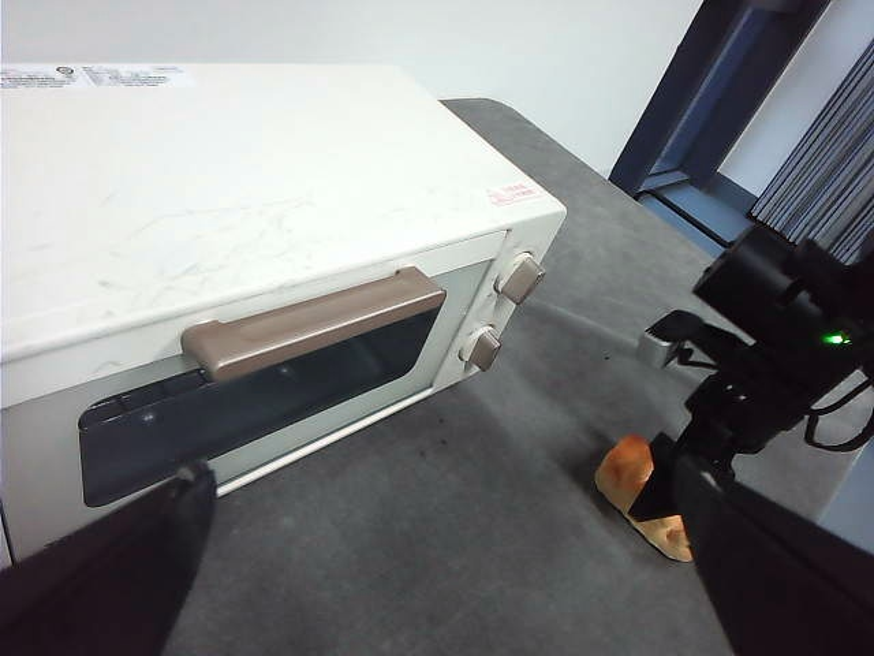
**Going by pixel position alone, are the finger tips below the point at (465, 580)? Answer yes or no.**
no

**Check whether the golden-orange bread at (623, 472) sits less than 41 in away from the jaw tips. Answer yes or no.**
yes

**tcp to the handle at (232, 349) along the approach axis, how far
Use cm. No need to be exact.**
14 cm

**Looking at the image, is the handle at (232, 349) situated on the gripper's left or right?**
left

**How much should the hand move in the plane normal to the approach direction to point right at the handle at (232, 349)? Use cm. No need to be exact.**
9 cm left; 3 cm down

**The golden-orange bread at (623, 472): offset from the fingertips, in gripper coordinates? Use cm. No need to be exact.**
14 cm right; 22 cm down; 33 cm forward

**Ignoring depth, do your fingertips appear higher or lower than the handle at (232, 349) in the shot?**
lower

